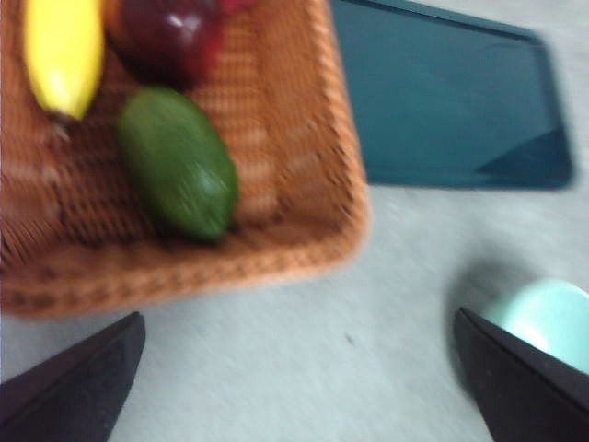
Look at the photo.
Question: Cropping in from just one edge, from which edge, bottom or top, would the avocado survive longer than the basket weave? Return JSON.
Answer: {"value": "bottom"}

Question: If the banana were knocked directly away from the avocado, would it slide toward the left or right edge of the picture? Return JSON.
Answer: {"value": "left"}

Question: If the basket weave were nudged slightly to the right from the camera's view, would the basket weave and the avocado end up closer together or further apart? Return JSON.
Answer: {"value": "closer together"}

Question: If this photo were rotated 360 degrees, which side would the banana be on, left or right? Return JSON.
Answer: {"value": "left"}

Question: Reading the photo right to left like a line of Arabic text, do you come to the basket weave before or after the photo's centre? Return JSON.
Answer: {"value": "after"}

